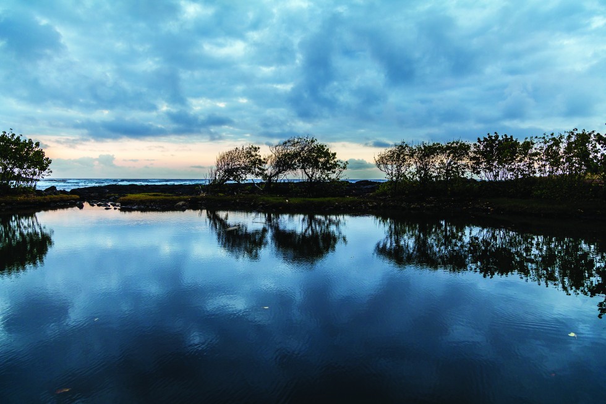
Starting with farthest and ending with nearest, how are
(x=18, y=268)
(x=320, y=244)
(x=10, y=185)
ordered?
(x=10, y=185)
(x=320, y=244)
(x=18, y=268)

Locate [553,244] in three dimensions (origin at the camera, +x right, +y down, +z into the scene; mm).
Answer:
(11679, 1978, 15203)

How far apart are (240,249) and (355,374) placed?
9646 millimetres

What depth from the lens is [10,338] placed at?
6258 mm

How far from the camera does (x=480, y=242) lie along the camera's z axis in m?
16.0

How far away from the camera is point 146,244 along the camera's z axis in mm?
14789

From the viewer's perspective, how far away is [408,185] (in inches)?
1411

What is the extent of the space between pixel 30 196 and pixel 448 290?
4235 cm

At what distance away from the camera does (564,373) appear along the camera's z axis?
5309mm

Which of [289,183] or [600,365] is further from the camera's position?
[289,183]

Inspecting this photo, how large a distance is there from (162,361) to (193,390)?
1.07m

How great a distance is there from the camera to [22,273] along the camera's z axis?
10391 millimetres

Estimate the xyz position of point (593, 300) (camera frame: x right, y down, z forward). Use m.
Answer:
(7.61, 2.58, 8.52)

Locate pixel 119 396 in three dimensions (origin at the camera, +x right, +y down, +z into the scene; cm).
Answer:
(-261, 278, 463)

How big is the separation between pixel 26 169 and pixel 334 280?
40659mm

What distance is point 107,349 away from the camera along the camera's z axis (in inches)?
229

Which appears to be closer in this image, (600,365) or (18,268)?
(600,365)

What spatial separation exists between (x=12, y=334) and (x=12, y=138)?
36.5 metres

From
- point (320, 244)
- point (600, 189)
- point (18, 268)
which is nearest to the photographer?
point (18, 268)

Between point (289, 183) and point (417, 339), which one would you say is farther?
point (289, 183)

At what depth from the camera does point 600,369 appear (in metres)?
5.40

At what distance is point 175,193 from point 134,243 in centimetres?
3671

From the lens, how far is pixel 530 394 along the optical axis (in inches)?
187
